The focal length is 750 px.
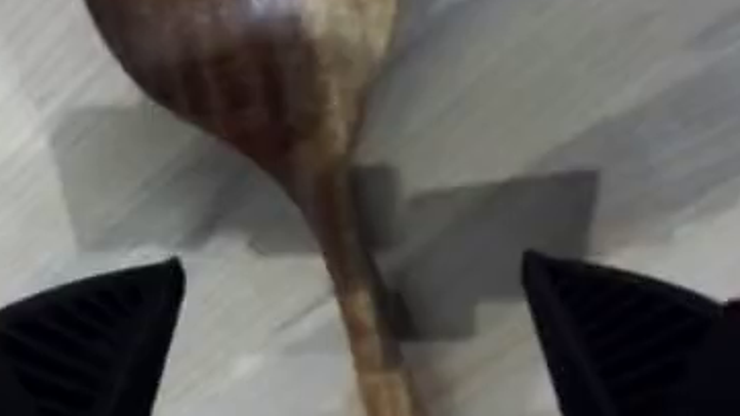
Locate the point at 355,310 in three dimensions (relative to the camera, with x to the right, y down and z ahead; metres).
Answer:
(-0.004, 0.029, 0.212)

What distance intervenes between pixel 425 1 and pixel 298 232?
2.93 inches

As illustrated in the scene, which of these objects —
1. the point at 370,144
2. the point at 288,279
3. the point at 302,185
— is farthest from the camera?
the point at 288,279

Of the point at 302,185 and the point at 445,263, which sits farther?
the point at 445,263

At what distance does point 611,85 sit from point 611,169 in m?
0.025

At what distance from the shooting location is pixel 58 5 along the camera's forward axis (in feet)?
0.583

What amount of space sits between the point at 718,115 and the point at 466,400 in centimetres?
12.1

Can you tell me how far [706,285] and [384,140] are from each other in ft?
0.378

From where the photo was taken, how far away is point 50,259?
21.5 centimetres

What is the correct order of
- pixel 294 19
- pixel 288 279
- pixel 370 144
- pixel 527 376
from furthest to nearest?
pixel 527 376, pixel 288 279, pixel 370 144, pixel 294 19

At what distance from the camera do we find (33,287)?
22.0 cm

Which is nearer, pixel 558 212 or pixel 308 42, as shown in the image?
pixel 308 42

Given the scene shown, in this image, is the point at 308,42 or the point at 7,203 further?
the point at 7,203

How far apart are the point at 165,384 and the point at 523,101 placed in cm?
14.5

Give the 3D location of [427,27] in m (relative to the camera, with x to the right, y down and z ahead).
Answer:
(0.014, -0.045, 0.187)

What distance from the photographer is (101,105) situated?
0.629ft

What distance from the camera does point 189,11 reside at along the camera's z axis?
151 millimetres

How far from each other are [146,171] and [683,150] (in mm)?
148

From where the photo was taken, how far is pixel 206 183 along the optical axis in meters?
0.206

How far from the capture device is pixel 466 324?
23.9 centimetres

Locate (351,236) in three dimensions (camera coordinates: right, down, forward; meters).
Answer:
(-0.005, 0.008, 0.197)

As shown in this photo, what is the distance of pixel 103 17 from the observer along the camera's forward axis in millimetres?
153

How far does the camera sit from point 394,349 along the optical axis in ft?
0.741
